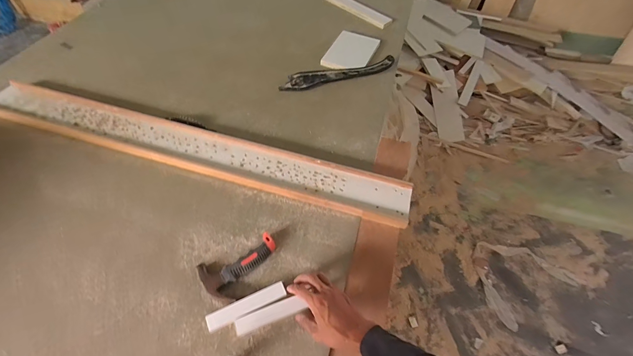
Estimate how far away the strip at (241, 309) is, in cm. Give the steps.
Edges: (206, 325), (284, 286)
Physical size ≈ 16.2 cm
Size in pixels = √((284 − 206)² + (325 − 286)²) = 87 px
Focal length ≈ 310 px
Depth = focal length × physical size ÷ size in pixels = 310 × 16.2 ÷ 87 = 57.7 cm
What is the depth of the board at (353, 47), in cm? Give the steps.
Edges: (320, 64), (380, 40)
Physical size ≈ 23.0 cm
Size in pixels = √((380 − 320)² + (64 − 40)²) = 65 px
Depth = focal length × physical size ÷ size in pixels = 310 × 23.0 ÷ 65 = 109.7 cm
